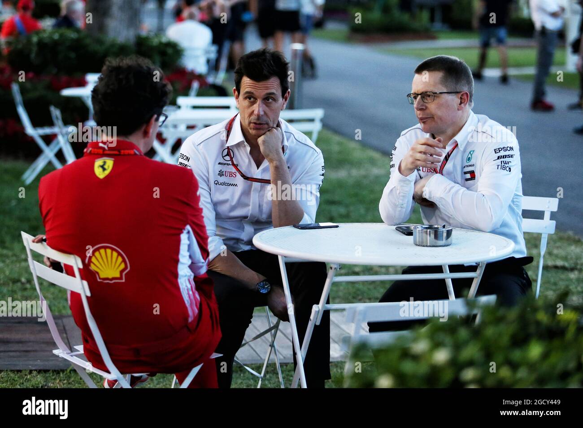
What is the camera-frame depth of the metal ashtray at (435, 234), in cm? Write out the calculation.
Opposite edges: (412, 236), (452, 235)
Physical size parallel to the image plane: about 16.2 cm
Size in pixels = sqrt((452 - 412)^2 + (236 - 235)^2) = 40 px
Focal length: about 800 px
Depth = focal length * physical size / size in pixels = 800 * 16.2 / 40 = 324.0 cm
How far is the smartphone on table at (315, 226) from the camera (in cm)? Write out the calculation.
Opposite edges: (294, 227), (338, 224)
Physical size parallel to the image plane: about 20.4 cm
Size in pixels = sqrt((338 - 294)^2 + (227 - 224)^2) = 44 px
Depth = focal length * physical size / size in pixels = 800 * 20.4 / 44 = 370.9 cm
